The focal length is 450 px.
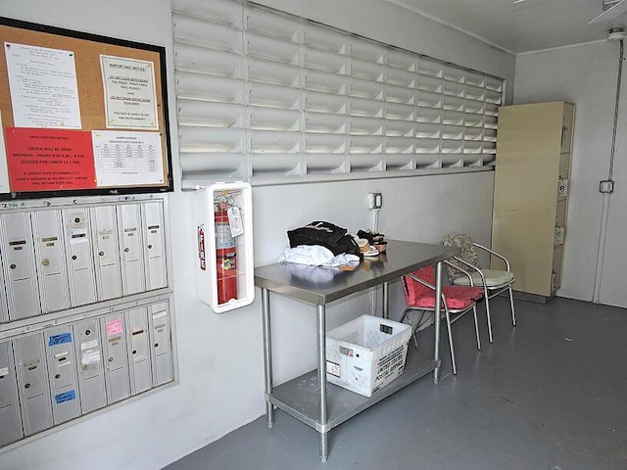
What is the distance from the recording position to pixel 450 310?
338 cm

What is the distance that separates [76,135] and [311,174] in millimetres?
1412

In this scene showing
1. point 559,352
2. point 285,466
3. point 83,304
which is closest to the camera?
point 83,304

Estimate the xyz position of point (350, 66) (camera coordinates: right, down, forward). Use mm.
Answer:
(251, -1153, 3092)

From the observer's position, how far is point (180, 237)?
229 centimetres

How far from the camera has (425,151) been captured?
13.0 feet

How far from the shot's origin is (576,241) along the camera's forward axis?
4.92 meters

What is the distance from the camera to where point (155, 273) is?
220 centimetres

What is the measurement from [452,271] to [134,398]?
9.91 ft

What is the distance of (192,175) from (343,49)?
1.42 meters

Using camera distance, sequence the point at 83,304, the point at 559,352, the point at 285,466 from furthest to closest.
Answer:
the point at 559,352 → the point at 285,466 → the point at 83,304

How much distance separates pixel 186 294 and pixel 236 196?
57 cm

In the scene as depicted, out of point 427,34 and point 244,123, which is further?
point 427,34

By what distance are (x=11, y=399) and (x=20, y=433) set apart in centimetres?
15

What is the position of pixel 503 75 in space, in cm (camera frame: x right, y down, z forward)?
(205, -172, 490)

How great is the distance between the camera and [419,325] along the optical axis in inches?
155

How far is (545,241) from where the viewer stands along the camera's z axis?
4672mm

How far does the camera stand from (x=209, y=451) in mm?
2436

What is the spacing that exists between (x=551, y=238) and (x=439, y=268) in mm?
2260

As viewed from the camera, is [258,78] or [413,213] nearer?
[258,78]

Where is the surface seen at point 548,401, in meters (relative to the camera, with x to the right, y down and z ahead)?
(1.49, 1.06, 2.88)

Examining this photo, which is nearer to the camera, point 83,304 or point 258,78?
point 83,304

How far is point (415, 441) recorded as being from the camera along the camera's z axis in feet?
8.23
